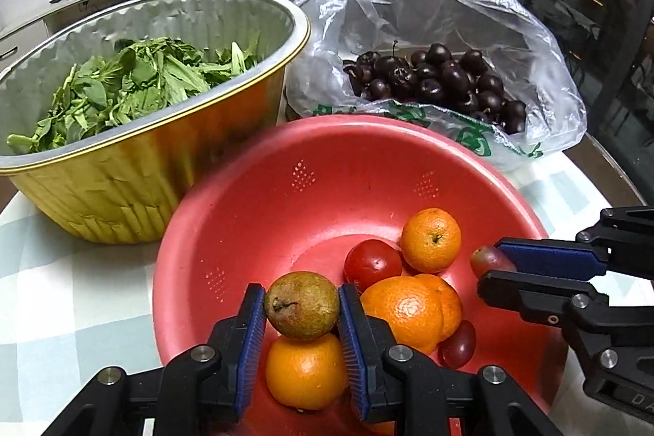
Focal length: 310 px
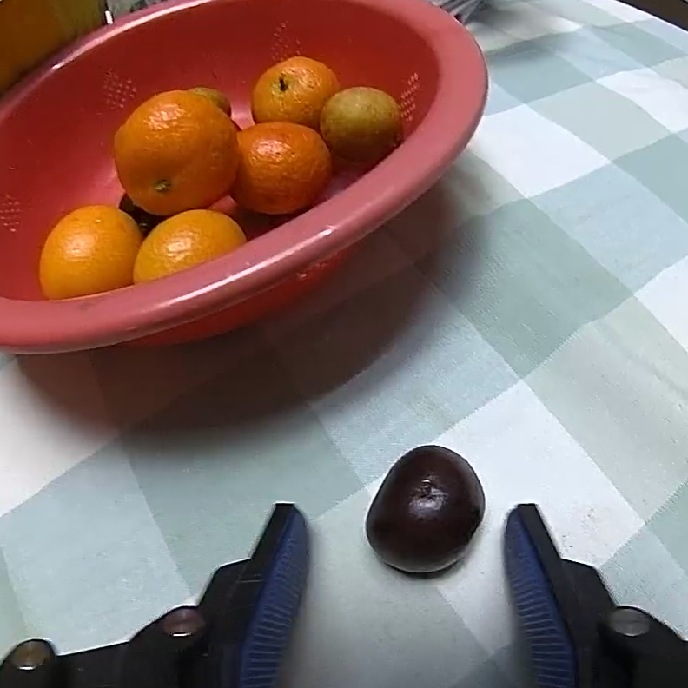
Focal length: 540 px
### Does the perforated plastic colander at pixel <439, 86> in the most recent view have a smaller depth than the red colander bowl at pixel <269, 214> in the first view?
Yes.

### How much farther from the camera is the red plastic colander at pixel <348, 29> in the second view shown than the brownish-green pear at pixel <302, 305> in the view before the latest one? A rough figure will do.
0.08 metres.

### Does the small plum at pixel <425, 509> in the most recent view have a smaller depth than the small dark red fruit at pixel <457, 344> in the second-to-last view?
Yes.

